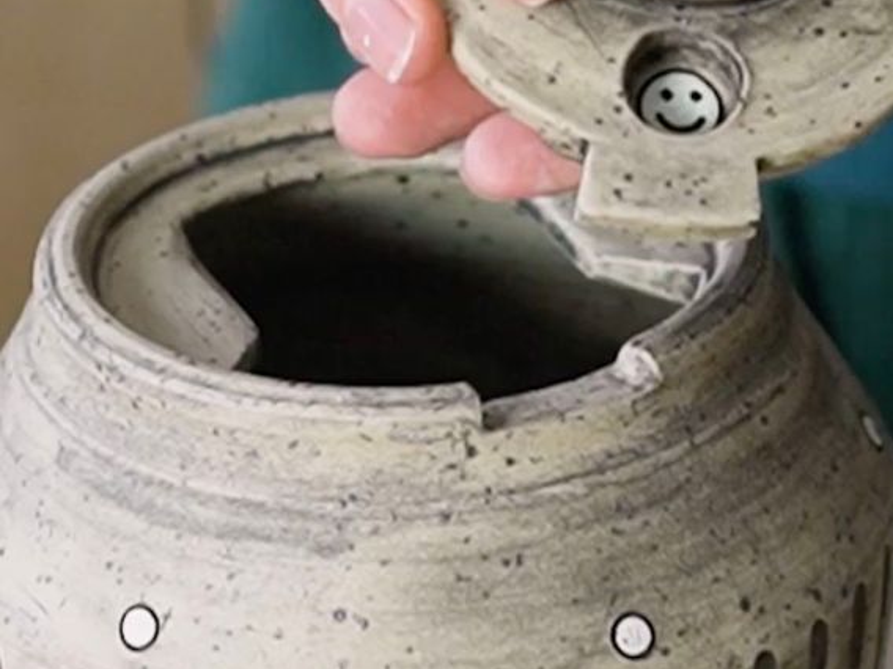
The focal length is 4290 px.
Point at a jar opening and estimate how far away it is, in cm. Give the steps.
Position in the image: (409, 288)
Edge pixels: (191, 250), (667, 316)
Apparent size = sqrt((667 - 191)^2 + (316 - 250)^2) = 481 px
Real size: about 7.9 cm
Distance = focal length * real size / apparent size = 4290 * 7.9 / 481 = 70.5 cm
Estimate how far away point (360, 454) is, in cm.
61.4
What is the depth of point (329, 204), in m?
0.696
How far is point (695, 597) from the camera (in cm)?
62.4
